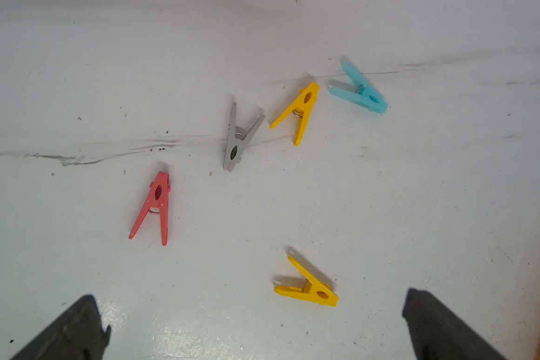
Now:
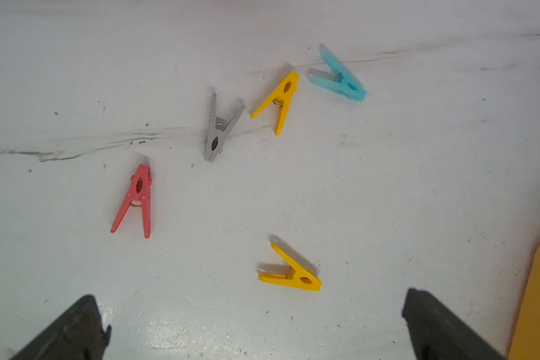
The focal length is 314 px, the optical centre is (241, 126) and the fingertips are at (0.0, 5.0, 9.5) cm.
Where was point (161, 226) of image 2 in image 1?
[178, 234]
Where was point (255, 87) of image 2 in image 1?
[275, 97]
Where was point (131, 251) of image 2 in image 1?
[148, 257]
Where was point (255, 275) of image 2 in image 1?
[270, 287]
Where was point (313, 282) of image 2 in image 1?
[330, 297]
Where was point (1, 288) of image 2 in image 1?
[20, 290]
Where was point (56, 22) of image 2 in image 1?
[81, 29]
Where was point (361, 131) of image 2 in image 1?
[382, 144]
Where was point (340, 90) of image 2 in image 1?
[361, 102]
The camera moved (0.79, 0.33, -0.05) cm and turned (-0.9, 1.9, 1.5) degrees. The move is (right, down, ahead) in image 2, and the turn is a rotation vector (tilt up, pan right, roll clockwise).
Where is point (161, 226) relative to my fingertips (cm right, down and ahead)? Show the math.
Match in image 1: (178, 234)
Lens distortion: small
With the camera's turn undone = (178, 234) rotated by (0.9, -1.9, -1.5) degrees = (170, 231)
Shift in x = 170 - 161 = 9 px, too small to triangulate
Depth ~ 26.8 cm
Right of the camera ~ -6.8 cm
Down from the camera ~ 8.0 cm
From the fingertips = (right, down, depth) - fingertips = (-6.8, 8.0, 26.8) - (0.0, 5.0, 9.5) = (-6.8, 3.0, 17.3) cm
Would the fingertips close on that exact spot? no
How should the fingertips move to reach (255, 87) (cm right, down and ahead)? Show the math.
Match in image 1: (275, 97)
Lens distortion: small
With the camera's turn undone = (275, 97) rotated by (0.9, -1.9, -1.5) degrees = (264, 91)
Shift in x = 264 - 255 = 9 px, too small to triangulate
Depth ~ 28.9 cm
Right of the camera ~ 1.3 cm
Down from the camera ~ -3.4 cm
From the fingertips = (right, down, depth) - fingertips = (1.3, -3.4, 28.9) - (0.0, 5.0, 9.5) = (1.3, -8.4, 19.4) cm
Would the fingertips close on that exact spot? no
